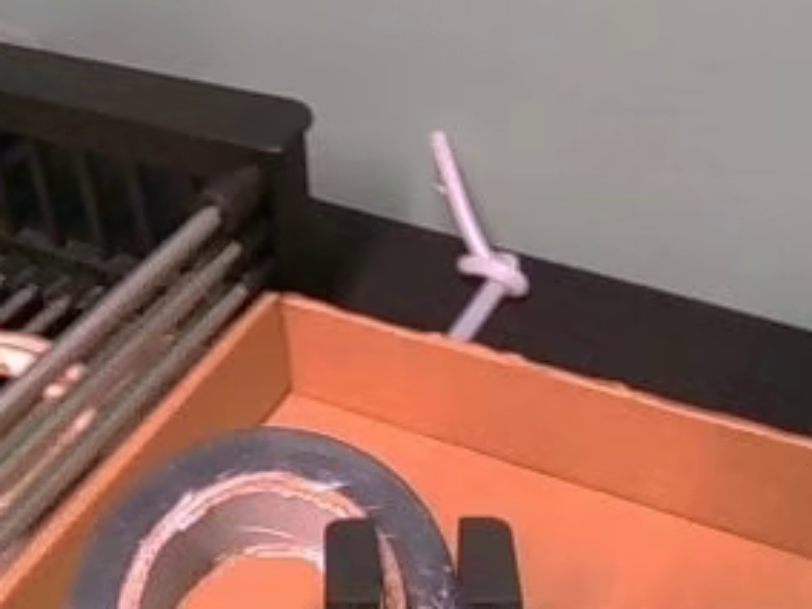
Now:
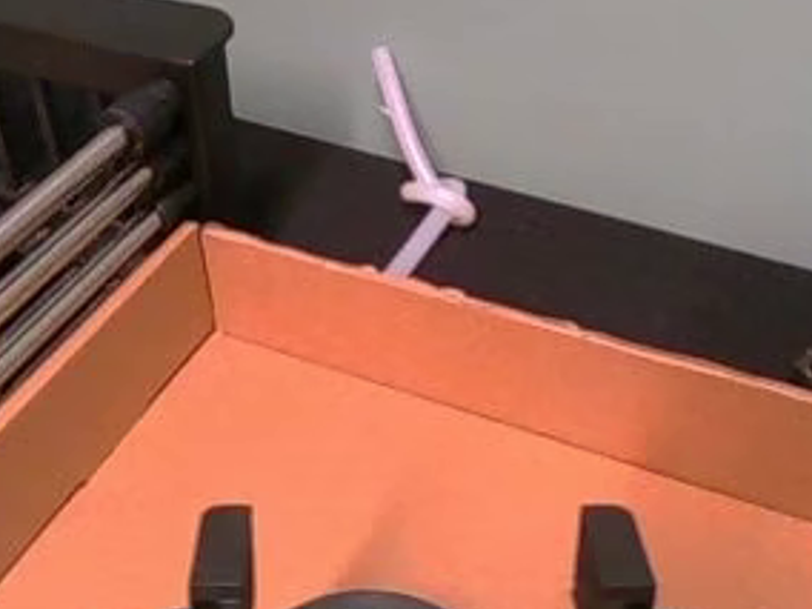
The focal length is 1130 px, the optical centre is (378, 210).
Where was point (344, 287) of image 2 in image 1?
[412, 352]
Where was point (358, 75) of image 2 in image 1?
[416, 156]
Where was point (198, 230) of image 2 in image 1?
[278, 299]
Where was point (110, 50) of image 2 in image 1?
[202, 138]
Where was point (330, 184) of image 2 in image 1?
[391, 256]
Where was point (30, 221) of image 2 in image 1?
[134, 295]
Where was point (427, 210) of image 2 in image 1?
[483, 281]
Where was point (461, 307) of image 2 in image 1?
[520, 370]
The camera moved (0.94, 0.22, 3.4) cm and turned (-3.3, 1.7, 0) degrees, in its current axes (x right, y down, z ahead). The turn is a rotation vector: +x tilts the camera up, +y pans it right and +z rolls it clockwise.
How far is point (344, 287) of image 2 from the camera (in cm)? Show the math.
In image 1: (412, 352)
Lens distortion: small
Corrected for the turn = (412, 352) rotated by (3.3, -1.7, 0) degrees = (378, 286)
Disparity in x = 378 − 344 = 34 px
Pixels from centre = 378 − 378 = 0 px
Depth = (focal length × move right − pixels from centre × move ahead) / disparity = (1130 × 0.94 − 0 × 3.4) / 34 = (1062.2 − 0) / 34 = 1062.2 / 34 = 31.2 cm
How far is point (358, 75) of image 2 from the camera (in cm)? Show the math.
In image 1: (416, 156)
Lens distortion: small
Corrected for the turn = (416, 156) rotated by (3.3, -1.7, 0) degrees = (383, 91)
Disparity in x = 383 − 358 = 25 px
Pixels from centre = 383 − 378 = 5 px
Depth = (focal length × move right − pixels from centre × move ahead) / disparity = (1130 × 0.94 − 5 × 3.4) / 25 = (1062.2 − 17) / 25 = 1045.2 / 25 = 41.8 cm
